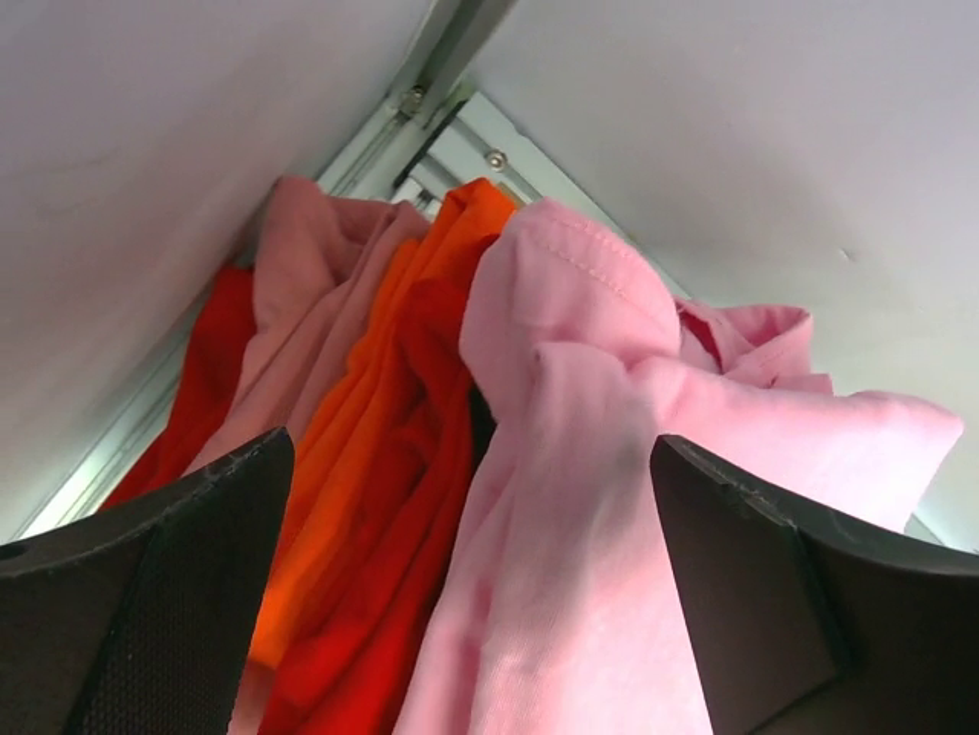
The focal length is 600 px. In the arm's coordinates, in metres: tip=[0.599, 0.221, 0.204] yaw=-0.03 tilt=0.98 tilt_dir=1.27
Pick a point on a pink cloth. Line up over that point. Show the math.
Pink cloth: pixel (614, 507)
Spot straight below the gripper: (445, 438)
Error right in the picture: about 0.029 m
Error up in the picture: about -0.014 m
Picture right, in the arm's axes = (cos(yaw), sin(yaw)) = (cos(-0.03), sin(-0.03)) = (1.000, -0.030)
Picture up, in the arm's axes = (-sin(yaw), cos(yaw)) = (0.030, 1.000)
Move = error right * picture right + error up * picture up = 0.029 * (1.000, -0.030) + (-0.014) * (0.030, 1.000) = (0.029, -0.015) m
Goal = tip + move = (0.599, 0.221) + (0.029, -0.015) = (0.628, 0.206) m
Length of the move = sqrt(0.029^2 + (-0.015)^2) = 0.033 m
Lined up before moving (within 0.02 m)? 0.033 >= 0.02, so no
